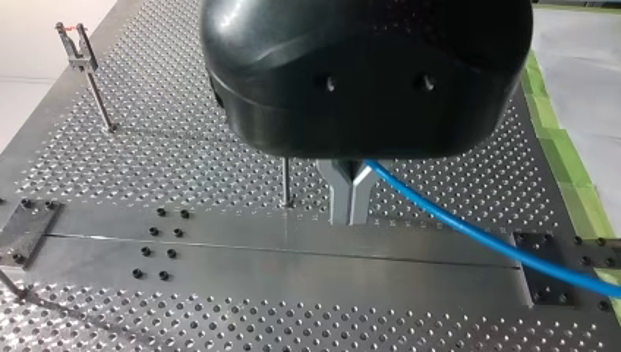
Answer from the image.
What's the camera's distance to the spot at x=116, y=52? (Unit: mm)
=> 816 mm
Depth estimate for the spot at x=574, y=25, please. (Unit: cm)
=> 94.4 cm
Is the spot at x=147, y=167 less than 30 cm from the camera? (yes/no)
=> no
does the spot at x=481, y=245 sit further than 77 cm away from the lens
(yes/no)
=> no
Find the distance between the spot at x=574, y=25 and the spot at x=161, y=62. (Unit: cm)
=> 84.4 cm
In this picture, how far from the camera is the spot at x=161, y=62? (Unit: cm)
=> 79.9 cm
